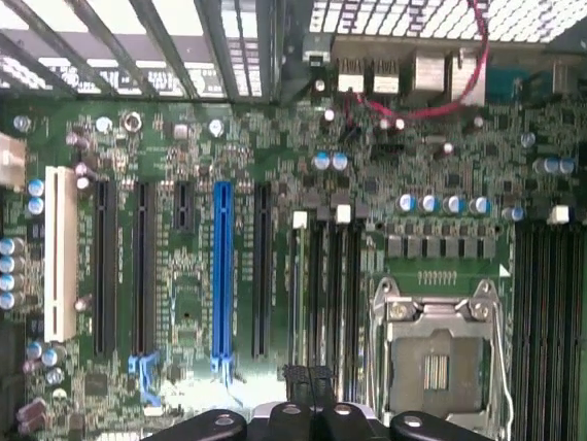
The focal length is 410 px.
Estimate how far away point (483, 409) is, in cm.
22.2
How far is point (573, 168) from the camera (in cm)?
21.7
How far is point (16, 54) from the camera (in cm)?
16.2
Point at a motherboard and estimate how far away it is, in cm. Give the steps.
Position in the image: (211, 247)
Endpoints: (16, 289), (514, 286)
Apparent size = √((514 − 16)² + (289 − 286)²) = 498 px
Physical size ≈ 26.7 cm
Distance from the camera = focal length × physical size ÷ apparent size = 410 × 26.7 ÷ 498 = 22.0 cm
